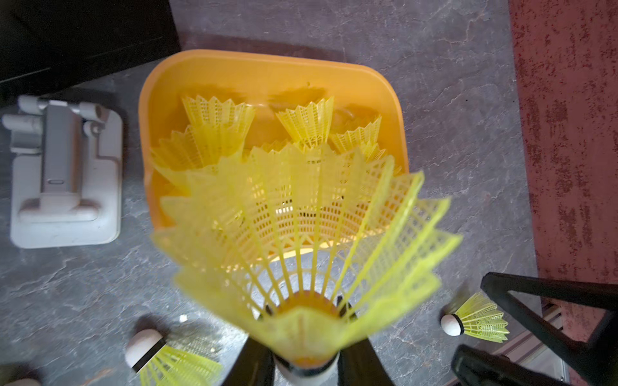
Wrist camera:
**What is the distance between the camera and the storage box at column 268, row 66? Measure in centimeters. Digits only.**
19.3

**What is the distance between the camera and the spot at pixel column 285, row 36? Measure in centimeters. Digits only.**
26.5

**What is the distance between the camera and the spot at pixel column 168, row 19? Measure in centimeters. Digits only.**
17.9

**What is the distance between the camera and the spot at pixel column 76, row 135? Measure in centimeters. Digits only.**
17.1

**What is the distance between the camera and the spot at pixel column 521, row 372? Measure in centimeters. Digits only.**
9.2

